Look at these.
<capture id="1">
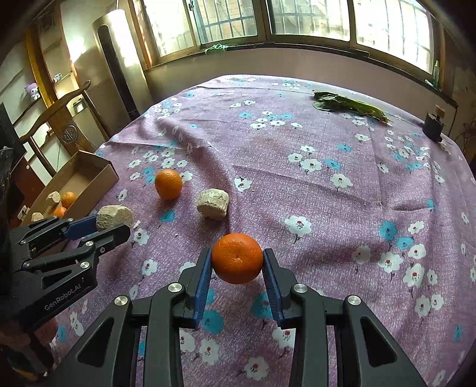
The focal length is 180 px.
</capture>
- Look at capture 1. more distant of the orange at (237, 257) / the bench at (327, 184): bench
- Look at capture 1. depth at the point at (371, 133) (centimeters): 25
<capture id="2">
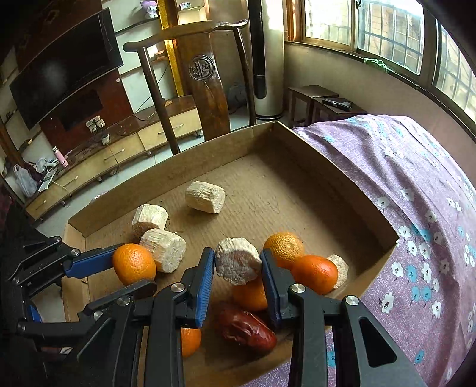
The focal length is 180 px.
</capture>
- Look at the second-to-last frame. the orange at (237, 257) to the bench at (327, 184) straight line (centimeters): 14
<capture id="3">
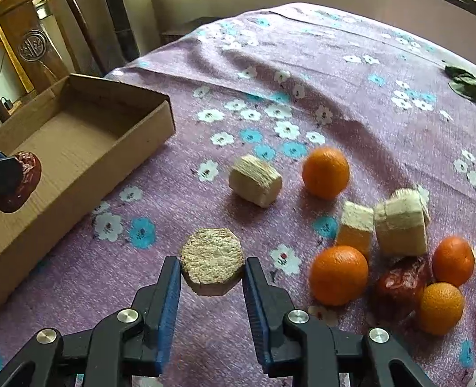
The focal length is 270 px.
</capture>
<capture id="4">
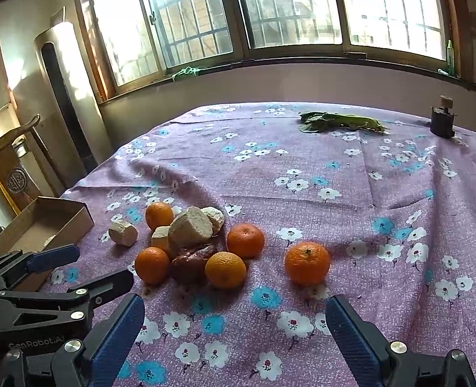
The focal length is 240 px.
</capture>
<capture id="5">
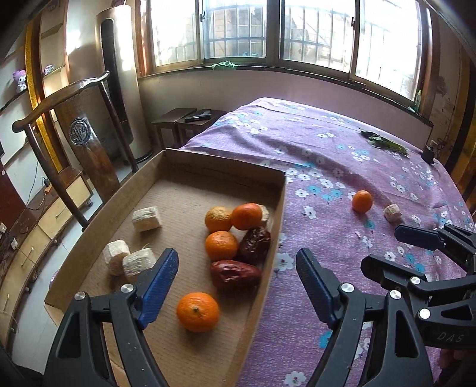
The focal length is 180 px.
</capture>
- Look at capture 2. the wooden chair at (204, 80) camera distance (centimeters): 54
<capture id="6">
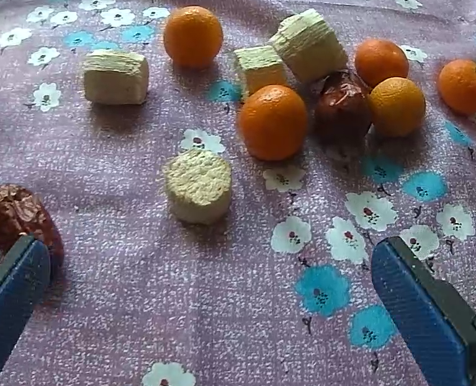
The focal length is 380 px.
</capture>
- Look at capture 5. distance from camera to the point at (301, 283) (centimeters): 18
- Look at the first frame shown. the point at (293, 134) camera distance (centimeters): 26
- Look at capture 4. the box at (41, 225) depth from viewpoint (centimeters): 35
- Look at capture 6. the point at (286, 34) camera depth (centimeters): 18
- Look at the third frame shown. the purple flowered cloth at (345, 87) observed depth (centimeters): 29
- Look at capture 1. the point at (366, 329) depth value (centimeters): 5
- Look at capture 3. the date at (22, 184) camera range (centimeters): 12
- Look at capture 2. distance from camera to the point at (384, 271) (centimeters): 14
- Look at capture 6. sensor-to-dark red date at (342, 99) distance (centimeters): 18
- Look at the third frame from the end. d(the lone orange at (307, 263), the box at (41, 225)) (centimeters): 47
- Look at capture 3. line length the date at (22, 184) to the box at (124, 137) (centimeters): 9
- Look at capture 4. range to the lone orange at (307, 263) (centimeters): 17
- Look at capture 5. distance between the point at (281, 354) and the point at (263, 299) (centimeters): 7
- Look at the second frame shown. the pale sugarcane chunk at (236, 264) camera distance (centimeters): 11
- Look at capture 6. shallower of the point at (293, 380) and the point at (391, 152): point at (293, 380)
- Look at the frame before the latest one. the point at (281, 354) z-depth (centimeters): 12
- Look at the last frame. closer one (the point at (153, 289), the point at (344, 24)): point at (153, 289)
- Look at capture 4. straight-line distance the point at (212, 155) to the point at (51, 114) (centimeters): 198
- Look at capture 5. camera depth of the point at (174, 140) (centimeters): 138
